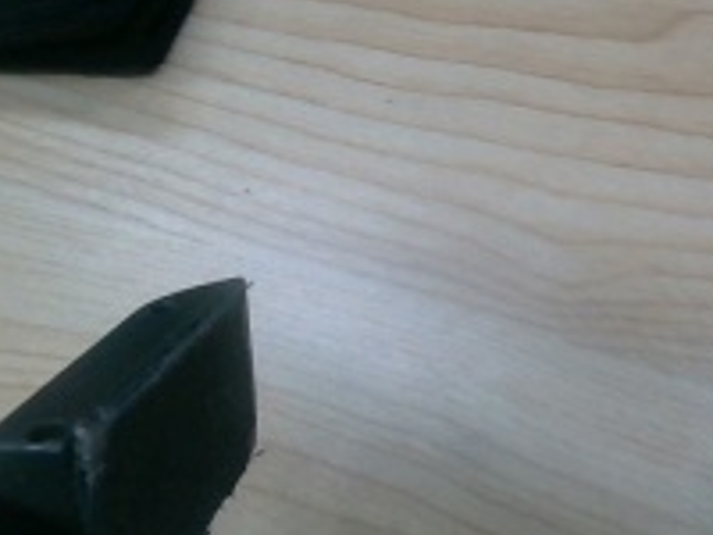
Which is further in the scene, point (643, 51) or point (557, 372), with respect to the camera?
point (643, 51)

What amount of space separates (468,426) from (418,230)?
3.9cm

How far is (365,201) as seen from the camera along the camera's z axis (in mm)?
147

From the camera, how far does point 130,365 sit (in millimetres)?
78

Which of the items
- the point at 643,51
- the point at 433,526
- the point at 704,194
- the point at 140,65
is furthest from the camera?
the point at 140,65

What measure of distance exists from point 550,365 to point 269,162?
0.070m

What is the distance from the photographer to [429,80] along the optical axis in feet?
0.529

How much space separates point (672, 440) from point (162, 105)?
0.122 metres

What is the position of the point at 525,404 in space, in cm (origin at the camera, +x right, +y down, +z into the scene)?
(2.7, 2.2, 11.8)

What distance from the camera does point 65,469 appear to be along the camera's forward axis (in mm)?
65

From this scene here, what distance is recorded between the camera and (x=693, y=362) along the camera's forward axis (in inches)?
4.56

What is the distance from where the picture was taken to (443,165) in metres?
0.148

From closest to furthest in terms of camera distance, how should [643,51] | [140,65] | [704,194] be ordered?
[704,194], [643,51], [140,65]

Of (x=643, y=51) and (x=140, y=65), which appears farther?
(x=140, y=65)

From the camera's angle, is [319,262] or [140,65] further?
[140,65]

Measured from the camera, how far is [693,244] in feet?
0.418

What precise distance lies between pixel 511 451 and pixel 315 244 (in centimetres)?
5.3

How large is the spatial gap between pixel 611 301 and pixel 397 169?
4.9 cm

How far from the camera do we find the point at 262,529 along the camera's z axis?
117 mm

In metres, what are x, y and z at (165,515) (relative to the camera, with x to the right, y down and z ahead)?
(-0.018, 0.024, 0.078)

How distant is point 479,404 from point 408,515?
0.020 metres

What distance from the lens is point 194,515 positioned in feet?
0.276

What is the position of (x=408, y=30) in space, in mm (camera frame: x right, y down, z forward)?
(12, -52, 171)
